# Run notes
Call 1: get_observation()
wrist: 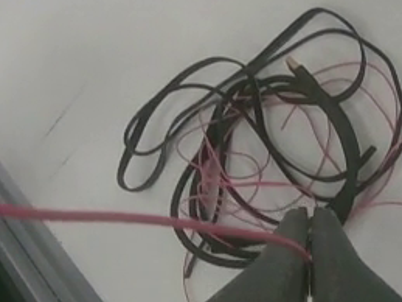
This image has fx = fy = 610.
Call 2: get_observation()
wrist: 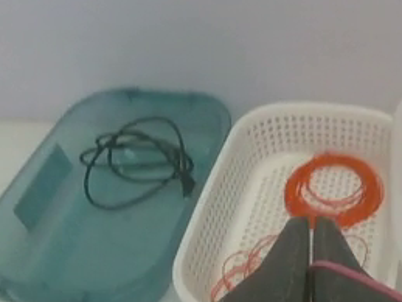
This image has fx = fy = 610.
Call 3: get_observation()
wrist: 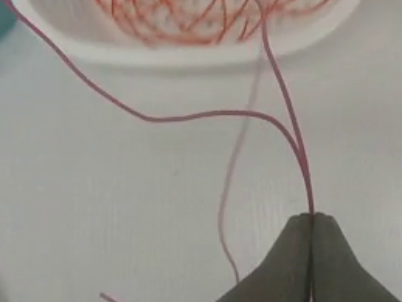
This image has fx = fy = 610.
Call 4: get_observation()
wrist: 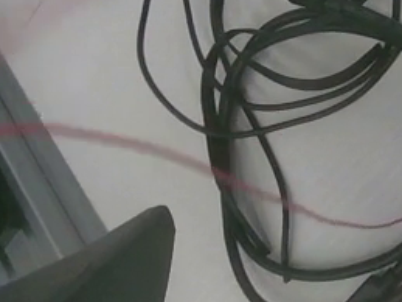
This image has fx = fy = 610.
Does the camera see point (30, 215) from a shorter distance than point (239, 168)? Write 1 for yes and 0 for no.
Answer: 0
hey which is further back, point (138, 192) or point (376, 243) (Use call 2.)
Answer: Point (138, 192) is further.
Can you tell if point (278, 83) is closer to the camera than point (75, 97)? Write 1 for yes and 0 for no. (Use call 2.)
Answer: 1
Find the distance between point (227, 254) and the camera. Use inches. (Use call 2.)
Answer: Its depth is about 30.2 in.
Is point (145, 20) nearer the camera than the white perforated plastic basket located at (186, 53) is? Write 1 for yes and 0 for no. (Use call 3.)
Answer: 0
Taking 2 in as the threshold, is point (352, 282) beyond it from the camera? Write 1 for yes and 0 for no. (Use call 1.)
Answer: 1
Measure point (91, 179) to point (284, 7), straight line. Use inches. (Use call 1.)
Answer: 8.1 in or so.
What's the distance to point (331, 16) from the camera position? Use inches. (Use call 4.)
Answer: It's 10.1 in away.
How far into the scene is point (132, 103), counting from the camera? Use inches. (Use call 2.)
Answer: It's 36.9 in away.
